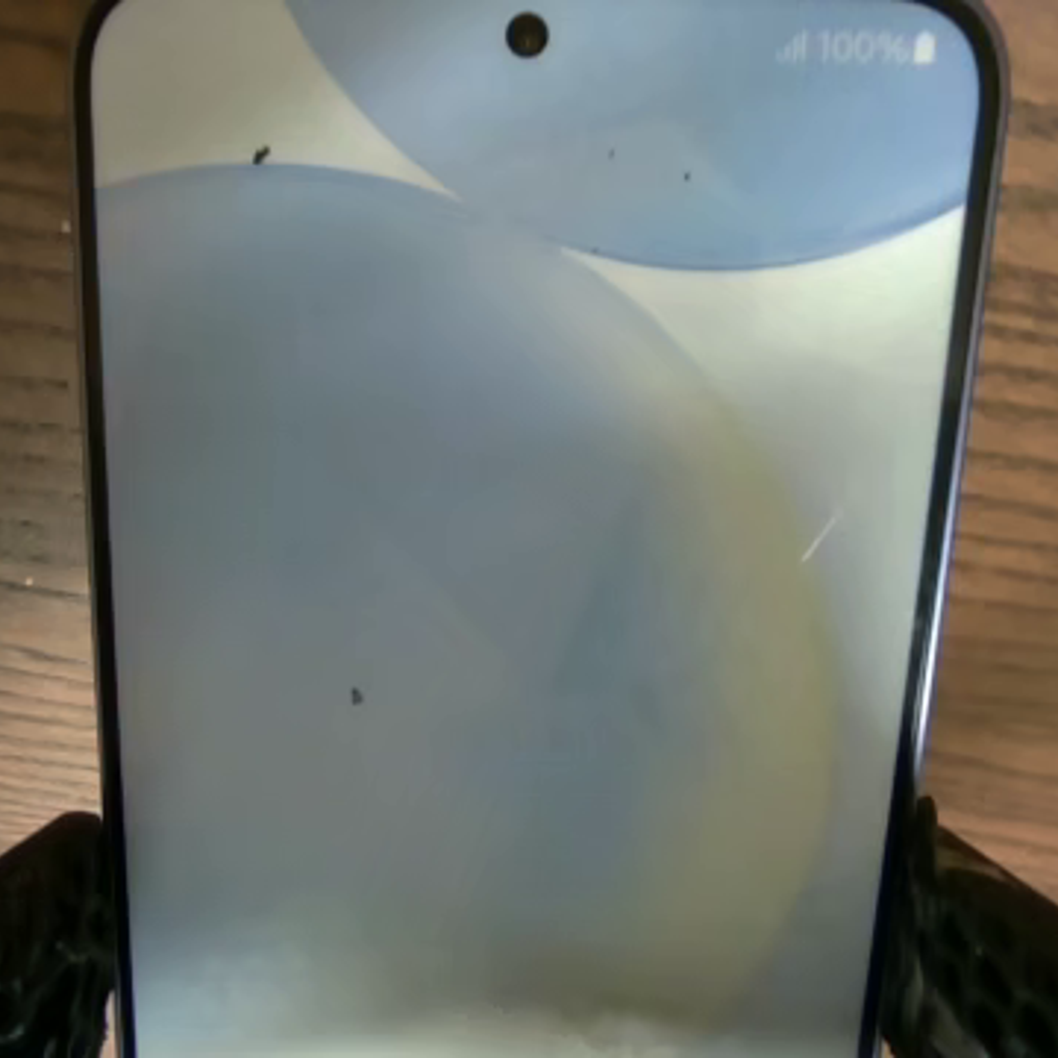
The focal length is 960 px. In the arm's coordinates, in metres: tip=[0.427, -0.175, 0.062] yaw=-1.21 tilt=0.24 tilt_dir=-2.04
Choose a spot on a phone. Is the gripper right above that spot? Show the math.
Phone: at (530, 265)
Spot straight below the gripper: (506, 868)
Error right in the image ≈ 0.003 m
Error up in the image ≈ 0.057 m
Image right, in the arm's axes = (cos(yaw), sin(yaw)) = (cos(-1.21), sin(-1.21)) = (0.353, -0.936)
Image up, in the arm's axes = (-sin(yaw), cos(yaw)) = (0.936, 0.353)
Move = error right × image right + error up × image up = 0.003 × (0.353, -0.936) + 0.057 × (0.936, 0.353) = (0.054, 0.017) m
Target = tip + move = (0.427, -0.175) + (0.054, 0.017) = (0.481, -0.158) m
Distance to move = √(0.054² + 0.017²) = 0.057 m
Lined up (within 0.02 m)? 0.057 ≥ 0.02, so no
